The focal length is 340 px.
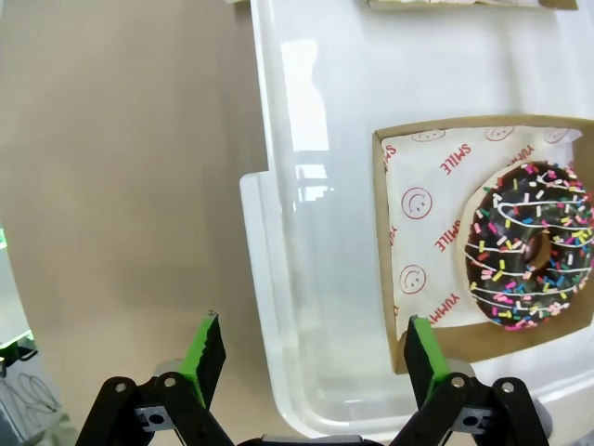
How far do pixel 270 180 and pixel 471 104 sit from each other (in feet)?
0.40

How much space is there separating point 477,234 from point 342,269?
7.9 centimetres

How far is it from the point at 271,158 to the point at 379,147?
0.06 m

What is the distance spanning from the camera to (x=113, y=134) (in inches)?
7.85

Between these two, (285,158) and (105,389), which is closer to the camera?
(105,389)

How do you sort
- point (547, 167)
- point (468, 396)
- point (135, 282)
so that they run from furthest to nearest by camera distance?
point (135, 282), point (547, 167), point (468, 396)

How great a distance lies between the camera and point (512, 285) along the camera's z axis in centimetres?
14.7

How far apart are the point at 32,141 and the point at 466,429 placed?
327 millimetres

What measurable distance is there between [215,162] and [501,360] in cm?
23.4

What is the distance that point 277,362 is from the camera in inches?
7.51

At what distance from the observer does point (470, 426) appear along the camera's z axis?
0.270ft

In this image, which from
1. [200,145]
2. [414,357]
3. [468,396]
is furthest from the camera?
[200,145]

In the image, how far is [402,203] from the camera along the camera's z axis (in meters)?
0.18

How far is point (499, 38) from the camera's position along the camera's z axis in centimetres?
15.3

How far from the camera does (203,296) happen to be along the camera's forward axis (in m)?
0.22

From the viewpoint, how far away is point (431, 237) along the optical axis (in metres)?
0.18

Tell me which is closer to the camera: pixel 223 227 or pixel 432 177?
pixel 432 177

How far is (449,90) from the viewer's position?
0.17 metres

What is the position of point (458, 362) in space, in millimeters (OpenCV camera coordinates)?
(56, 46, 102)

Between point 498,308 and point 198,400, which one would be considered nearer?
point 198,400

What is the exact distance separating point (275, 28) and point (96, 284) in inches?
8.66

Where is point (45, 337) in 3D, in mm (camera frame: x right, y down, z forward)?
(-245, 104, 250)

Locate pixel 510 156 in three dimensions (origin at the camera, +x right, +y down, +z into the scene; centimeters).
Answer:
(12.4, -4.3, 16.5)
